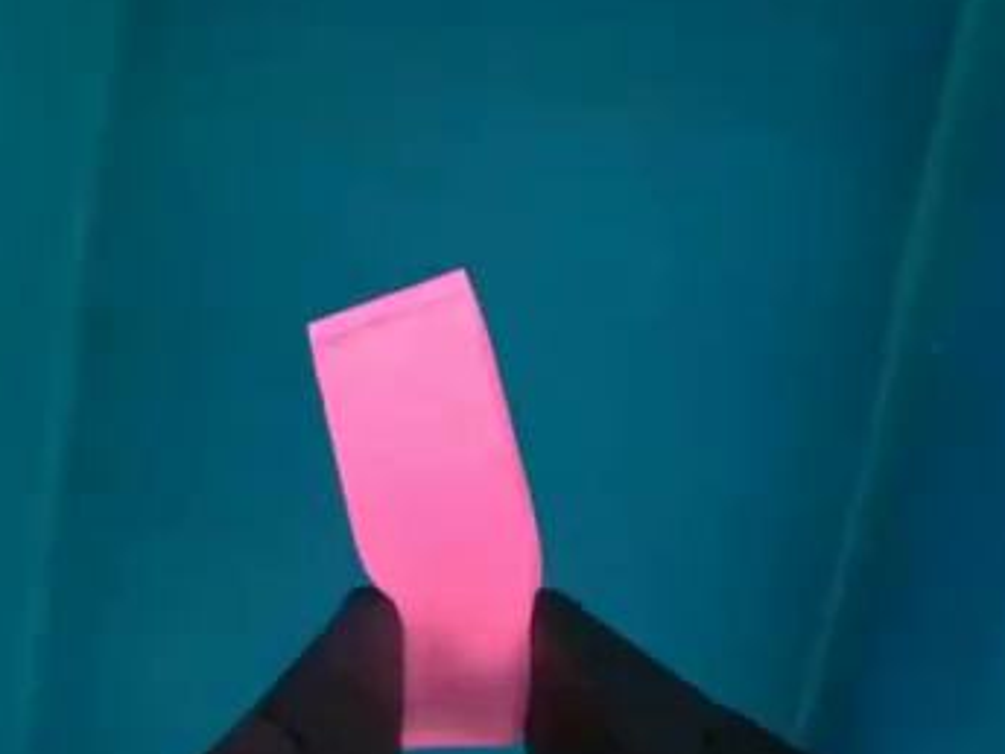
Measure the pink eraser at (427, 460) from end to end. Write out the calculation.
Real size: about 5.1 cm
Edges: (386, 295), (498, 743)
Size in pixels = sqrt((498 - 386)^2 + (743 - 295)^2) = 462 px
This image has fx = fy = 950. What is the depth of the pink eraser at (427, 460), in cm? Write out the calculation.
Depth = focal length * real size / size in pixels = 950 * 5.1 / 462 = 10.5 cm
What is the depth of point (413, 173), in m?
0.188
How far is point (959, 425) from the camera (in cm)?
18.5
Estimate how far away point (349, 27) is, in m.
0.183
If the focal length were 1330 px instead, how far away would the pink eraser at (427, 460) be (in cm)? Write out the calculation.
Depth = focal length * real size / size in pixels = 1330 * 5.1 / 462 = 14.7 cm
